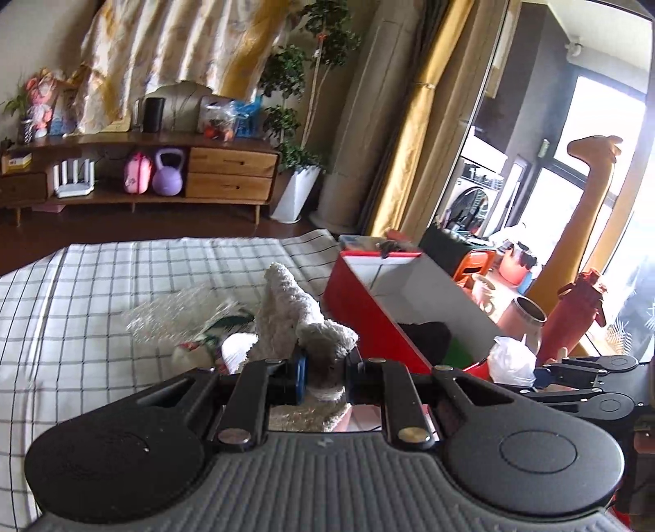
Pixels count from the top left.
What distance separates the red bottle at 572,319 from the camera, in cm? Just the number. 48.8
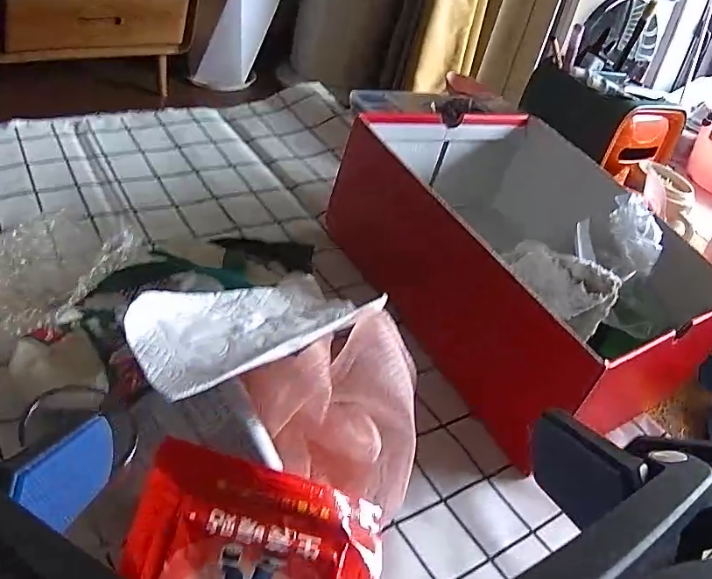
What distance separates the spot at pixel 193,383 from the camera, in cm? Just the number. 30.2
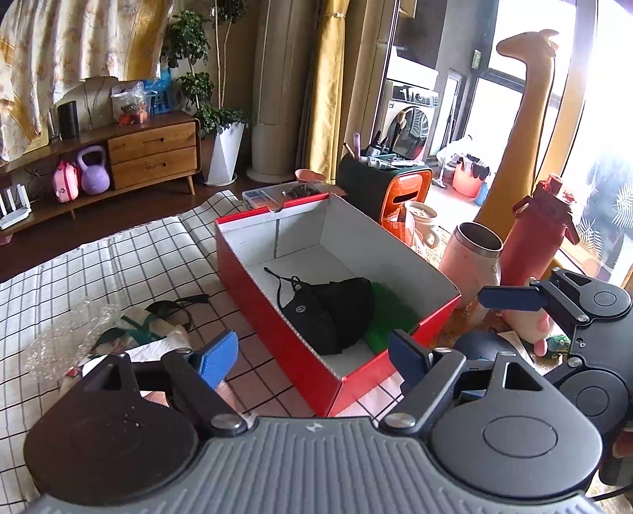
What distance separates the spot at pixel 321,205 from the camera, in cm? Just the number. 50.2
